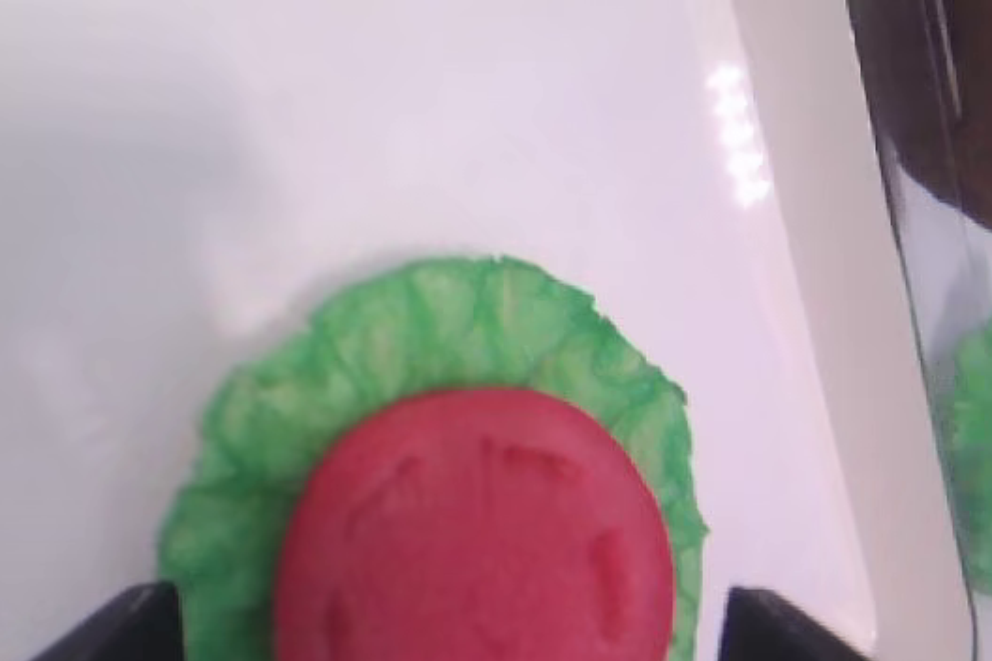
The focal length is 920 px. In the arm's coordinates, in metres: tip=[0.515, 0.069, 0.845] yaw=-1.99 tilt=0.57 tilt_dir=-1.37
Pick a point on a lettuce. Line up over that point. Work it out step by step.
Lettuce: at (247, 566)
Where the gripper would land: (358, 570)
Gap right in the picture ≈ -0.014 m
Gap up in the picture ≈ -0.002 m
Picture right, in the arm's axes = (cos(yaw), sin(yaw)) = (cos(-1.99), sin(-1.99)) = (-0.407, -0.913)
Picture up, in the arm's axes = (-sin(yaw), cos(yaw)) = (0.913, -0.407)
Move = gap right × picture right + gap up × picture up = -0.014 × (-0.407, -0.913) + (-0.002) × (0.913, -0.407) = (0.004, 0.014) m
New position = tip + move = (0.515, 0.069) + (0.004, 0.014) = (0.519, 0.083) m
Length of the move = √(0.004² + 0.014²) = 0.015 m
Lined up before moving (within 0.02 m)? 0.015 < 0.02, so yes
